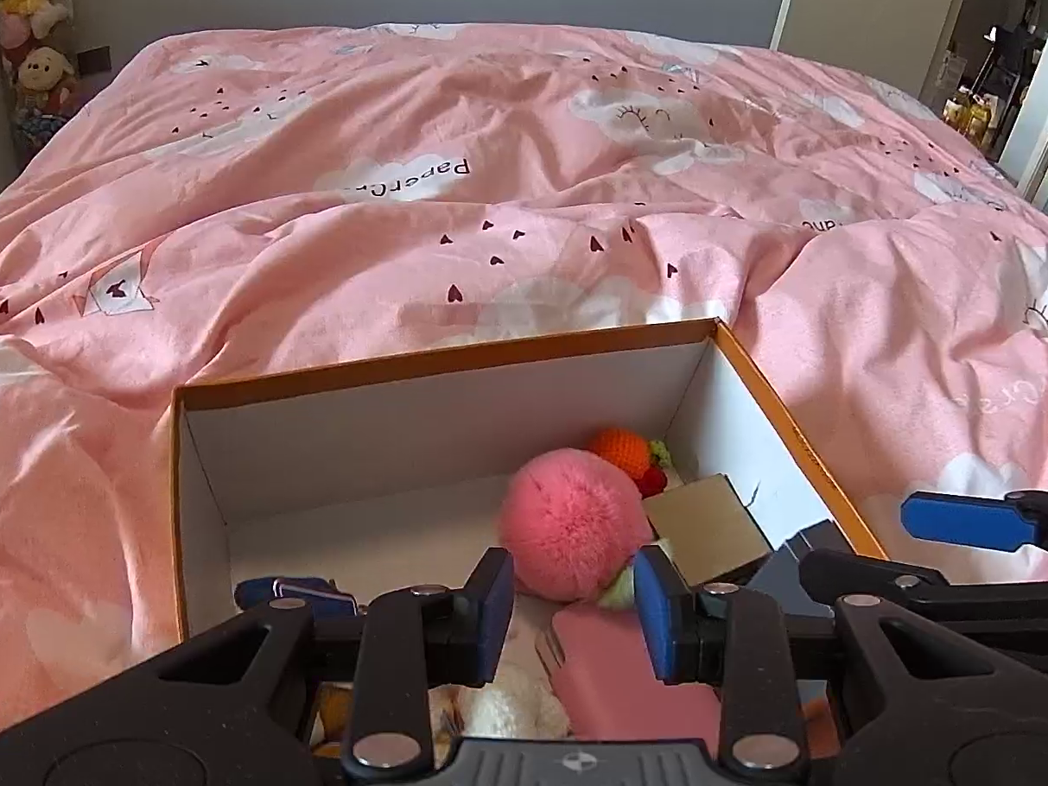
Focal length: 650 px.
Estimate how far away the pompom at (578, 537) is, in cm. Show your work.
True size ≈ 7.6 cm
Opposite edges: (544, 454), (600, 590)
Apparent size = √((600 − 544)² + (590 − 454)²) = 147 px
Distance = focal length × true size ÷ apparent size = 650 × 7.6 ÷ 147 = 33.6 cm
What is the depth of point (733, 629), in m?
0.089
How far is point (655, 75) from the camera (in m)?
0.869
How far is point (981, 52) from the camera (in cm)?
354.1
